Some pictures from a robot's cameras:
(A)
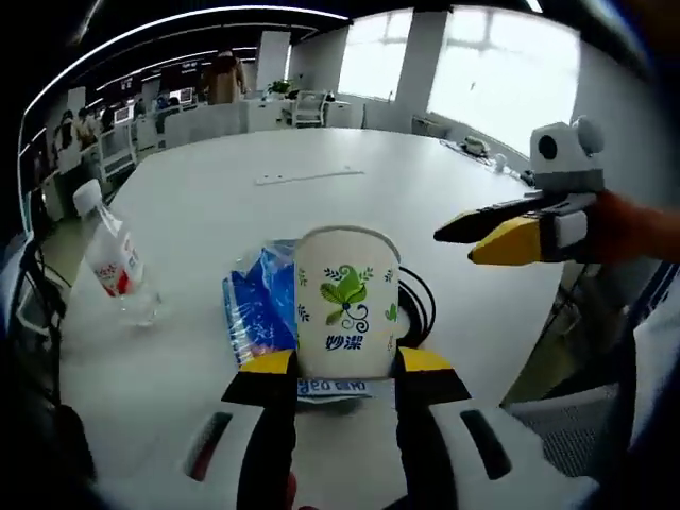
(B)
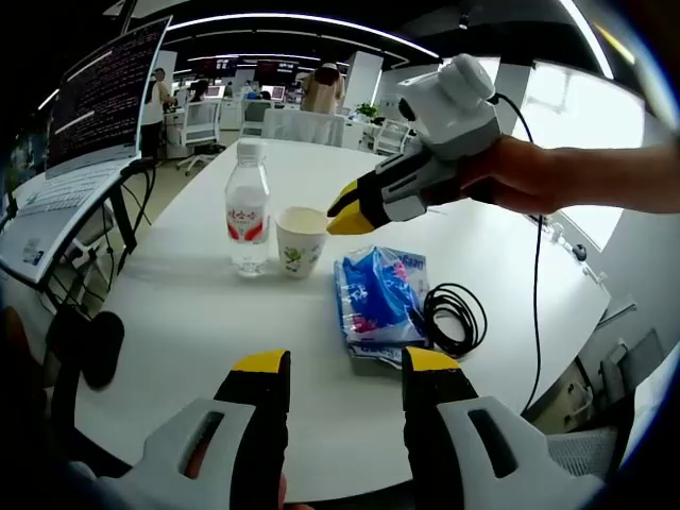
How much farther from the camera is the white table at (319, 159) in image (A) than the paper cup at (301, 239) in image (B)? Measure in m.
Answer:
0.368
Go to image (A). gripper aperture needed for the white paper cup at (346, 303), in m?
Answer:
0.050
